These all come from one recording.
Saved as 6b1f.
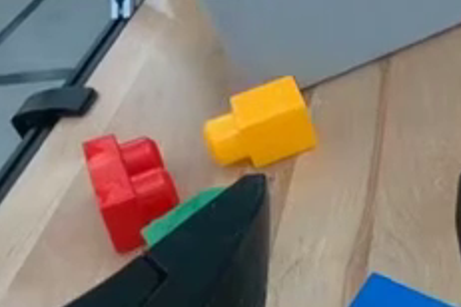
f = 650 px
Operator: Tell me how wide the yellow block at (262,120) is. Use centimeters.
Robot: 4.1cm
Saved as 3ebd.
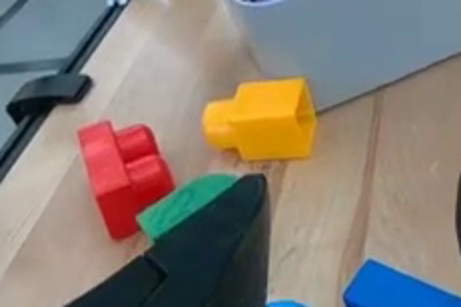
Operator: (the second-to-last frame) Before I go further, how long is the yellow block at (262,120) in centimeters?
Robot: 5.7cm
